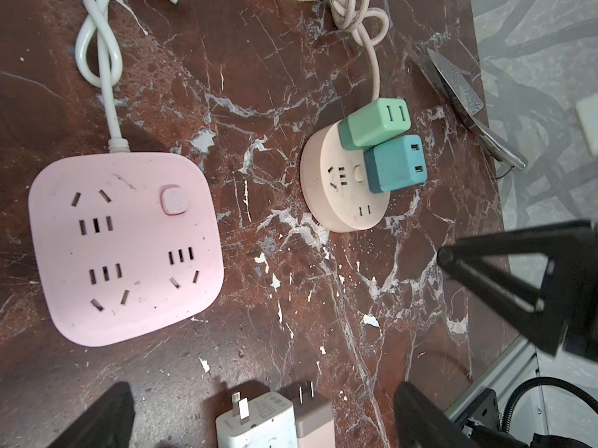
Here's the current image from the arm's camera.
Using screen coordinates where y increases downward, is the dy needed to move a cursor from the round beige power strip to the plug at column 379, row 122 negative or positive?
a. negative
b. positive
a. negative
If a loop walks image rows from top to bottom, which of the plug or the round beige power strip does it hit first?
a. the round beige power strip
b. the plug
b. the plug
